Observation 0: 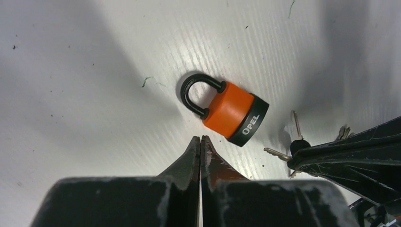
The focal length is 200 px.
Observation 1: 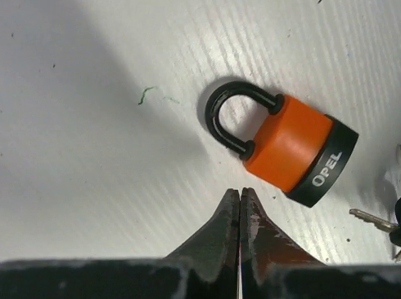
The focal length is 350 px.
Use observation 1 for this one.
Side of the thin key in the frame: right.
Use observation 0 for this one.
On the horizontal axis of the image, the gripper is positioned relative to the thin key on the left.
